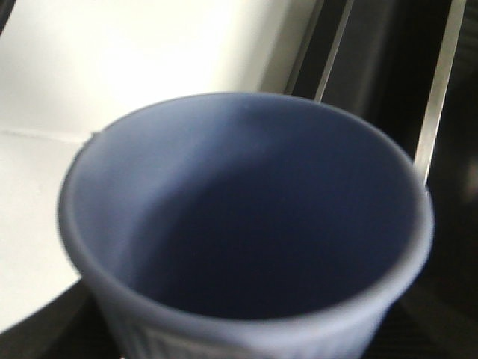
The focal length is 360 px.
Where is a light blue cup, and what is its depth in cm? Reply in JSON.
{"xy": [240, 226], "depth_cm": 11.7}
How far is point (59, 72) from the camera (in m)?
0.362
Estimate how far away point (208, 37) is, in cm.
39.5
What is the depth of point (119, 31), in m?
0.380
